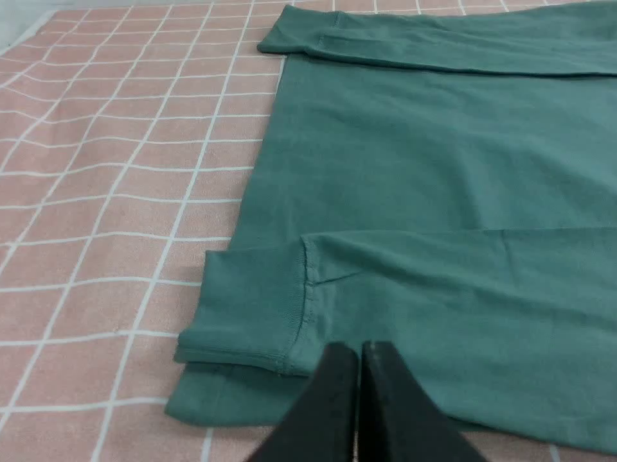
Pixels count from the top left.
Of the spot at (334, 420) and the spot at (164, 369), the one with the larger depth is the spot at (164, 369).
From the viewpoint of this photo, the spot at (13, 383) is 29.0 centimeters away.
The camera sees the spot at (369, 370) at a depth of 10.0 centimeters.
